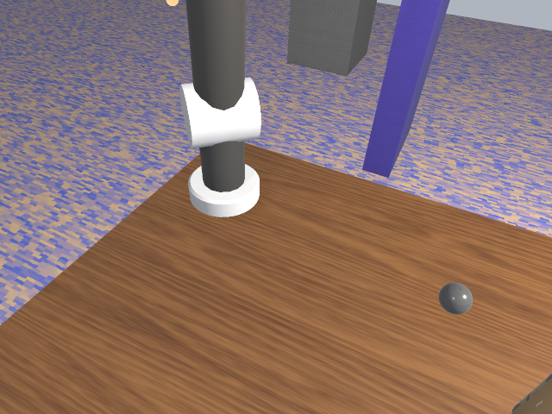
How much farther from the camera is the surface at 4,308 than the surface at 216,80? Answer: 29.8 in
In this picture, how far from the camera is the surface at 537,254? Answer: 23.1 in
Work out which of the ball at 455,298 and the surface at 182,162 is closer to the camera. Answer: the ball at 455,298
